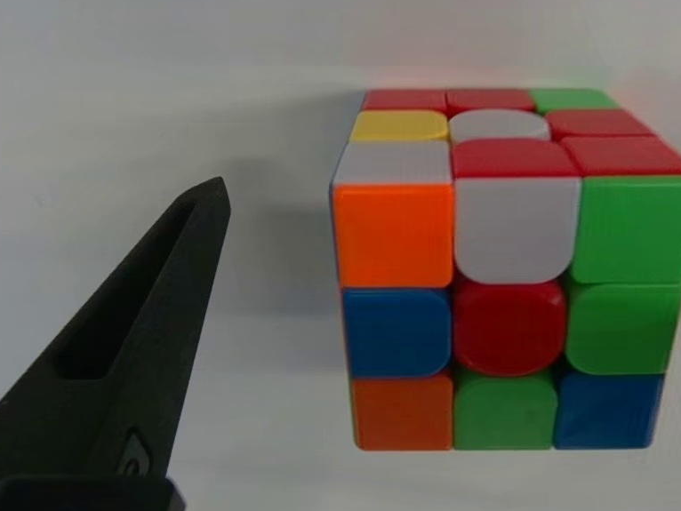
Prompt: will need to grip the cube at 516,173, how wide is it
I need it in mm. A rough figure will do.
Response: 18 mm.

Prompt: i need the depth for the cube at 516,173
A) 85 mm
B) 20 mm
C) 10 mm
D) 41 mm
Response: A

